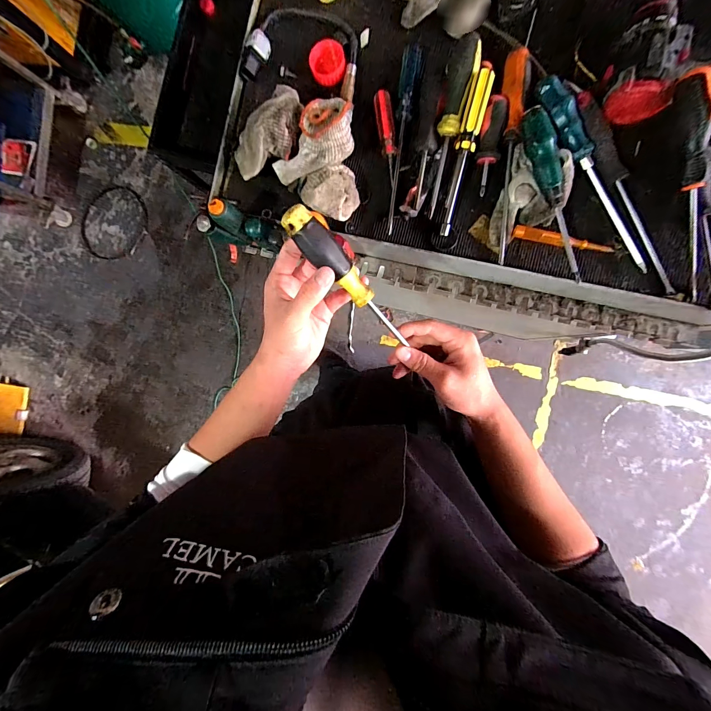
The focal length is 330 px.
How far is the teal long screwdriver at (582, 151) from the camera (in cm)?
37.6
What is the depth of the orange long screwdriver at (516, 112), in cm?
40.0
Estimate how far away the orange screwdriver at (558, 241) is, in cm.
39.5
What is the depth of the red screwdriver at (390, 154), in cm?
42.7
